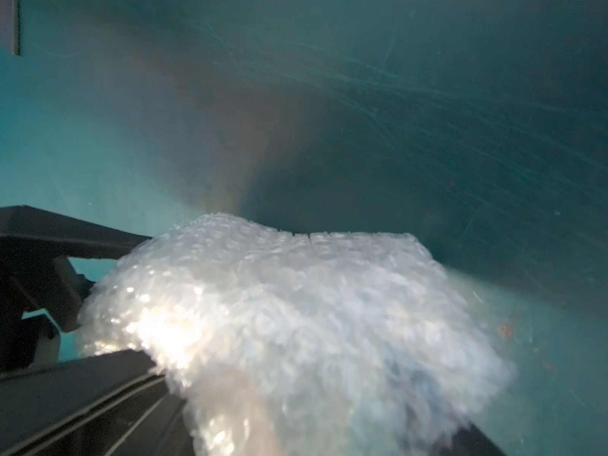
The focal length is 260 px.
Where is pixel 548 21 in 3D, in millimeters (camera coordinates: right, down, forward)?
(88, -69, 93)

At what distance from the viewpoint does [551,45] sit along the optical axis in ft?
0.309

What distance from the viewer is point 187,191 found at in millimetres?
176

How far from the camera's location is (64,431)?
0.225ft

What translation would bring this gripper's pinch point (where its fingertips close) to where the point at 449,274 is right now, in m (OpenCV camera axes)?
(0.071, -0.029, 0.026)

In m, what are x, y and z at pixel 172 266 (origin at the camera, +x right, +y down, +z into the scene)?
(-0.047, 0.013, 0.089)

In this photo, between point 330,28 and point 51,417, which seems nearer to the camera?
point 51,417

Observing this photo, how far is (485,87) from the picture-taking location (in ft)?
0.341

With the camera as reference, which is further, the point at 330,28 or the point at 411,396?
the point at 330,28

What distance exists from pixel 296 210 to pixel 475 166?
0.087 m

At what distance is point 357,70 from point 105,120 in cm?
20.0

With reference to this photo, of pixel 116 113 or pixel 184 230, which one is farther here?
pixel 116 113

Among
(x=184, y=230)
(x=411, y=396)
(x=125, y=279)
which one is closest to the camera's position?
(x=411, y=396)

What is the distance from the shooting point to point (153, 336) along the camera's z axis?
80 millimetres

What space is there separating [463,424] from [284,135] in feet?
0.427

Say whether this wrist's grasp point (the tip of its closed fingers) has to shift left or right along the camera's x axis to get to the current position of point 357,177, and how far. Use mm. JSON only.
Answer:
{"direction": "right", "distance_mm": 30}

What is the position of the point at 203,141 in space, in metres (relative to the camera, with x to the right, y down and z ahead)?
(-0.066, -0.053, 0.164)

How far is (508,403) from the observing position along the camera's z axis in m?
0.123

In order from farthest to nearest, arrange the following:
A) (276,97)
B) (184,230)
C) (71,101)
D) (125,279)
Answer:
(71,101), (276,97), (184,230), (125,279)

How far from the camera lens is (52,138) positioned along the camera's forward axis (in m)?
0.238

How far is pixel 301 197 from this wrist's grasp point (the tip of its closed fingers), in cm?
8.1

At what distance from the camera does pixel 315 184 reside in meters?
0.140

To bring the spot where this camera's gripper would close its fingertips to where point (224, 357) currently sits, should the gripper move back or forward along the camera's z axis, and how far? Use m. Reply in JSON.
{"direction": "back", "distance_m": 0.026}

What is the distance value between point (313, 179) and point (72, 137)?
0.773ft

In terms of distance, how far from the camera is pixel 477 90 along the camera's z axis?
0.344ft

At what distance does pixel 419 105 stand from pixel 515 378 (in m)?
0.122

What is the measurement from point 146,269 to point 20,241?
0.171 ft
